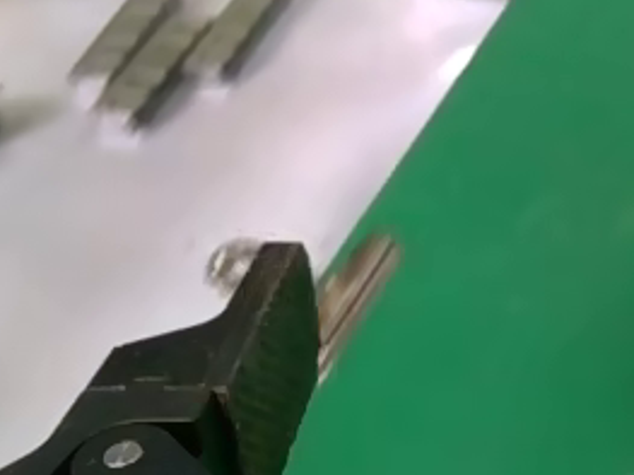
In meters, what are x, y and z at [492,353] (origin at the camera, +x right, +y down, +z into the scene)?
(0.064, 0.042, 0.379)

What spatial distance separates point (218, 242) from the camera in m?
0.608

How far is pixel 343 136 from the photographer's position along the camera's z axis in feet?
2.176

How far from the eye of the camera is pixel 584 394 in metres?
0.360

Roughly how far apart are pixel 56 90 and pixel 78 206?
0.396ft

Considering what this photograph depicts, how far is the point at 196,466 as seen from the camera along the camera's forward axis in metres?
0.111

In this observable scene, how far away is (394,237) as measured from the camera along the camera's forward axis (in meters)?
0.430

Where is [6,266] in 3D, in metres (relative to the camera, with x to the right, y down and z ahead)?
(-0.160, 0.015, 0.616)

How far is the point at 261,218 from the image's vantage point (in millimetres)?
616

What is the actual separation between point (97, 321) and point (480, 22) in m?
0.337

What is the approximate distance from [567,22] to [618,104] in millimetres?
71

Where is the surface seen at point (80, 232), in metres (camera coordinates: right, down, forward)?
(-0.125, -0.003, 0.627)

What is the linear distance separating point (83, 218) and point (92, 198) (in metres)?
0.018

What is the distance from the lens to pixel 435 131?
18.72 inches

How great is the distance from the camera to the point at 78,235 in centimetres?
62.8

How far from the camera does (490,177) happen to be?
17.70 inches

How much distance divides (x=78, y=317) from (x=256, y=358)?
45.9 centimetres

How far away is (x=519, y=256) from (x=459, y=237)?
2.7 cm
